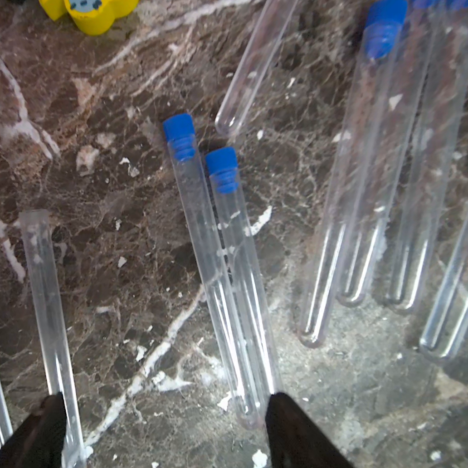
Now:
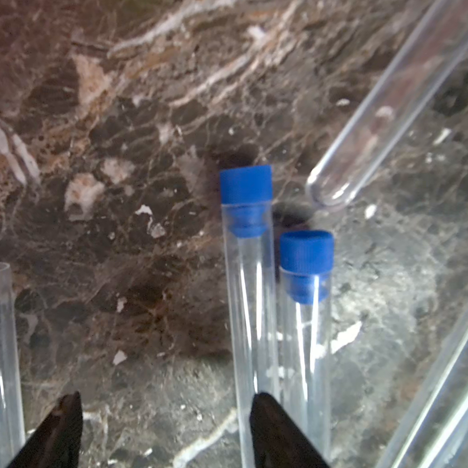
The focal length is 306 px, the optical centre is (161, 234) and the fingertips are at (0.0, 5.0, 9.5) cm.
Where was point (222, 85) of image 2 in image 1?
[159, 78]
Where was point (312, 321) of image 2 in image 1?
[239, 211]
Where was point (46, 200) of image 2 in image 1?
[65, 166]
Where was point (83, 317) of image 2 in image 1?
[95, 238]
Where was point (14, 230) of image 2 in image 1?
[47, 188]
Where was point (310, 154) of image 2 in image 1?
[217, 107]
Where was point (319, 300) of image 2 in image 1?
[236, 189]
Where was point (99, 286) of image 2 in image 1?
[103, 215]
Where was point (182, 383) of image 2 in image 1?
[164, 272]
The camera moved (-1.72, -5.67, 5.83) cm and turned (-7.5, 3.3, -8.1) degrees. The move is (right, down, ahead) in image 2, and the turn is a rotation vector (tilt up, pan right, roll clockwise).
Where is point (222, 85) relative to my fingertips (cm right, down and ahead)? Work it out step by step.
Match in image 1: (159, 78)
Lens distortion: small, but non-square pixels can throw off triangulation
Depth by eye ≈ 9.8 cm
Right of the camera ≈ 2.0 cm
Down from the camera ≈ -4.5 cm
From the fingertips = (right, down, depth) - fingertips = (2.0, -4.5, 9.8) - (0.0, 5.0, 9.5) = (2.0, -9.5, 0.3) cm
Between the fingers? no
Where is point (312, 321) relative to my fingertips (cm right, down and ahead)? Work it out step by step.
Match in image 1: (239, 211)
Lens distortion: small
Without the rotation = (239, 211) rotated by (7.5, -3.3, 8.1) degrees = (227, 181)
Disparity in y = 181 - 321 = -140 px
Pixels from centre = 181 - 234 = -53 px
Depth = (focal length × move down - pixels from centre × move ahead) / disparity = (306 × (-5.67) - (-53) × 5.83) / (-140) = (-1735.02 - (-308.99)) / (-140) = -1426.03 / (-140) = 10.2 cm
Right of the camera ≈ 5.0 cm
Down from the camera ≈ 2.7 cm
From the fingertips = (right, down, depth) - fingertips = (5.0, 2.7, 10.2) - (0.0, 5.0, 9.5) = (5.0, -2.3, 0.7) cm
Between the fingers? no
